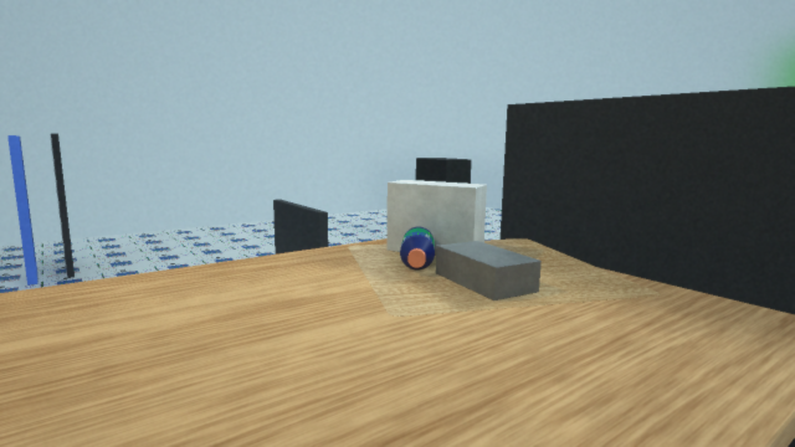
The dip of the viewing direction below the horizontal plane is 10 degrees.
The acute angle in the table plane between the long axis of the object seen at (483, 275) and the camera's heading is 29 degrees.
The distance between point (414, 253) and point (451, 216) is 15.1 cm.
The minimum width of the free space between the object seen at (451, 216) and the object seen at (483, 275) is 4.1 cm.
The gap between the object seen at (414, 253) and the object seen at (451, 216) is 0.8 cm.
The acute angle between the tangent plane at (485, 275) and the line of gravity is 0 degrees.
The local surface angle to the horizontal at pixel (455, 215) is 90 degrees.
